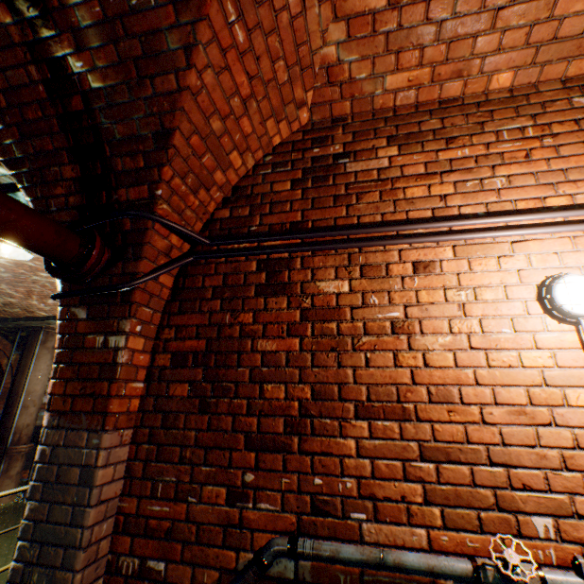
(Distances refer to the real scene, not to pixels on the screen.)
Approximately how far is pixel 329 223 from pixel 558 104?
1701mm

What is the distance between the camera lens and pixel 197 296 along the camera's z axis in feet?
6.98

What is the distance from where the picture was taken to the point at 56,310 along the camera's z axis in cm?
859

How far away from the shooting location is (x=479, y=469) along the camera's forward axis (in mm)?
1469

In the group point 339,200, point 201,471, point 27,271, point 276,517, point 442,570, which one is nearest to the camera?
point 442,570

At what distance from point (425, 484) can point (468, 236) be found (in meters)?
1.37

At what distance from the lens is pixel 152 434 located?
1882mm

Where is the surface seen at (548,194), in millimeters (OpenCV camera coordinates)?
(1550, -591, 1812)

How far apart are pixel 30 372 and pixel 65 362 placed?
1226cm

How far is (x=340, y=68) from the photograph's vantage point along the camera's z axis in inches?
81.7

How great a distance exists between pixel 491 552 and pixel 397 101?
2.66 m

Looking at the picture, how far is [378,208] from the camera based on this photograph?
203cm

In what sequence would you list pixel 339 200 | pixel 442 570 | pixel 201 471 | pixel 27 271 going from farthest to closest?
pixel 27 271
pixel 339 200
pixel 201 471
pixel 442 570

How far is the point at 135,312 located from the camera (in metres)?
1.90

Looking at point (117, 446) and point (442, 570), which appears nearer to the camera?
point (442, 570)

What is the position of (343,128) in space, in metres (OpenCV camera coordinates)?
(0.40, -1.26, 2.31)

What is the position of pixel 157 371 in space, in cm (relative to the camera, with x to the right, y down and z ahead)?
(-89, 53, 201)

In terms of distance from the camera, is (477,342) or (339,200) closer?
(477,342)

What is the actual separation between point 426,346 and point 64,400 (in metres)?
2.17

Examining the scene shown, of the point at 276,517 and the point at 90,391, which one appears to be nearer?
the point at 276,517

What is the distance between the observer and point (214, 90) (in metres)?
1.80

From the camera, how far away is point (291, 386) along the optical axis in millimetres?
1788

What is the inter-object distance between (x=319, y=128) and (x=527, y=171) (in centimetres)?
145
